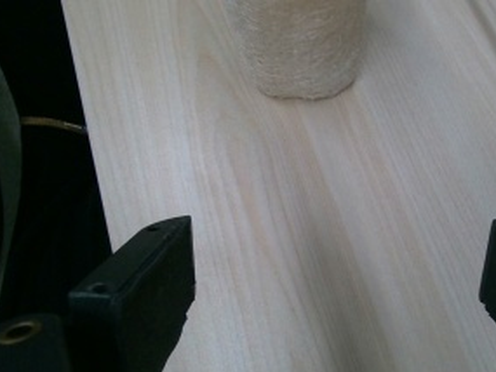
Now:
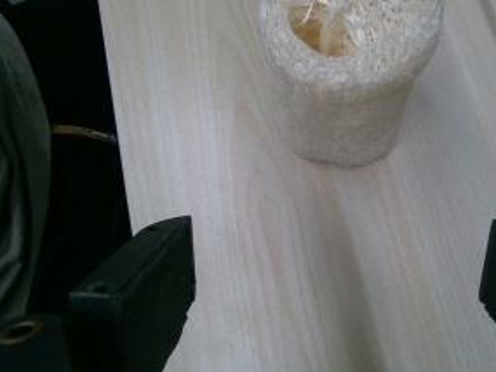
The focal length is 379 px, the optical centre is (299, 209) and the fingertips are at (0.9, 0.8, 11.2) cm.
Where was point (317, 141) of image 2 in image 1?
[278, 69]
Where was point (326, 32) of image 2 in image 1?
out of view
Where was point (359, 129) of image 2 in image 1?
[316, 45]
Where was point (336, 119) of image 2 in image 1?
[291, 30]
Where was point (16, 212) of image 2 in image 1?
out of view
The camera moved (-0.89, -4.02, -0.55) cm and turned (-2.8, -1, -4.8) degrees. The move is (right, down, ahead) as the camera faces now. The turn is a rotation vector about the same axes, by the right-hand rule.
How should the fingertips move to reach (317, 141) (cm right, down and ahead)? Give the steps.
In image 1: (278, 69)
Lens distortion: small
With the camera's turn undone = (278, 69) rotated by (2.8, 1, 4.8) degrees = (297, 47)
Parallax in y = 47 - 141 = -94 px
Pixels from centre = 47 - 209 = -162 px
Depth = (focal length * move down - pixels from centre * move ahead) / parallax = (379 * (-4.02) - (-162) * (-0.55)) / (-94) = (-1523.58 - 89.1) / (-94) = -1612.68 / (-94) = 17.2 cm
Right of the camera = (x - centre x) * depth / focal length = (317 - 299) * 17.2 / 379 = 0.8 cm
Down from the camera = (y - centre y) * depth / focal length = (141 - 209) * 17.2 / 379 = -3.1 cm
From the fingertips = (right, down, depth) - fingertips = (0.8, -3.1, 17.2) - (0.9, 0.8, 11.2) = (-0.1, -3.9, 6.0) cm
If I closed now, would that point be between the fingertips? no
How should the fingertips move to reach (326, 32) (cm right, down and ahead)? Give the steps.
In image 1: out of view, so can't triangulate
Depth by eye ≈ 12.2 cm
Right of the camera = (x - centre x) * depth / focal length = (326 - 299) * 12.2 / 379 = 0.9 cm
Down from the camera = (y - centre y) * depth / focal length = (32 - 209) * 12.2 / 379 = -5.7 cm
From the fingertips = (right, down, depth) - fingertips = (0.9, -5.7, 12.2) - (0.9, 0.8, 11.2) = (0.0, -6.5, 1.0) cm
If I closed now, would that point be between the fingertips? no
